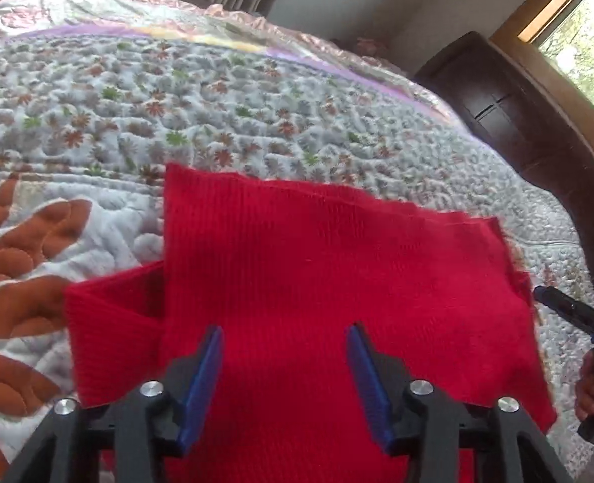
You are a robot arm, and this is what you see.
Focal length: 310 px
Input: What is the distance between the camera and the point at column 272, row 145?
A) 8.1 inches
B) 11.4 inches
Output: A
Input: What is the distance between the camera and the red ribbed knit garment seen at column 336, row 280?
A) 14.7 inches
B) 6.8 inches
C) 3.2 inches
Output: B
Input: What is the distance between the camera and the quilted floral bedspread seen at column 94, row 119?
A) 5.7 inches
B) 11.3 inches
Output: A
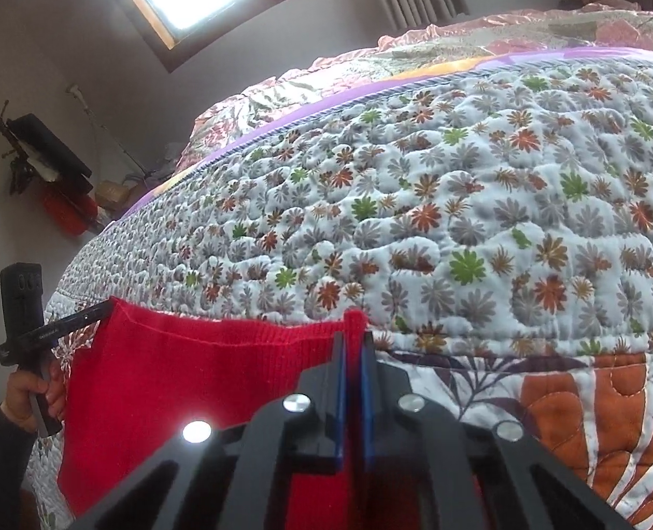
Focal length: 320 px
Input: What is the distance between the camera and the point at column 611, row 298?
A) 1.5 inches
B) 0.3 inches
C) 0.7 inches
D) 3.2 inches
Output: D
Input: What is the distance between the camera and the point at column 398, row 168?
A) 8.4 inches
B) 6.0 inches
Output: B
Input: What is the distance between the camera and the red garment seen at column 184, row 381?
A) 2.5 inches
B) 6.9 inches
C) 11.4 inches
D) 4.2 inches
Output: B
